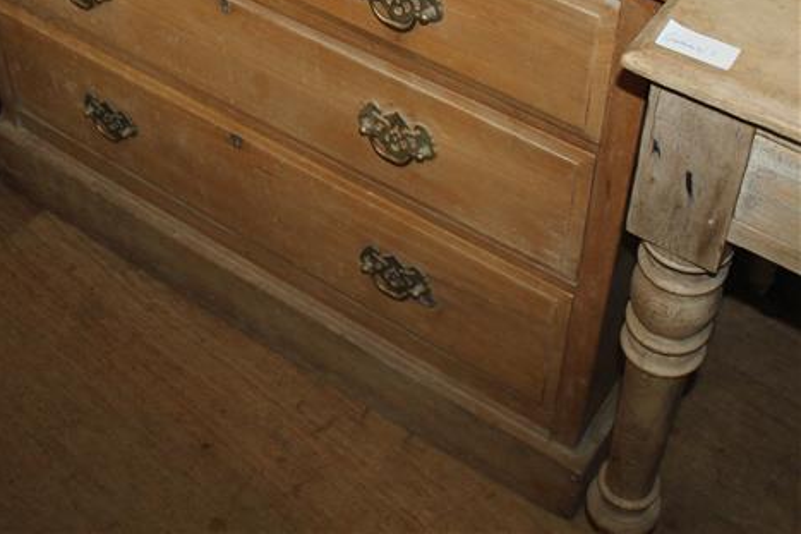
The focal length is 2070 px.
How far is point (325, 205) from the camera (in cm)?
251.4
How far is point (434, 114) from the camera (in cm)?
228.7
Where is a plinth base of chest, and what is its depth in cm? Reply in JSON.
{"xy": [306, 328], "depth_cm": 269.2}
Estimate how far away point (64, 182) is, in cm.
291.1
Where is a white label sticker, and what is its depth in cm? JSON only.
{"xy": [698, 45], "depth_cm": 190.5}
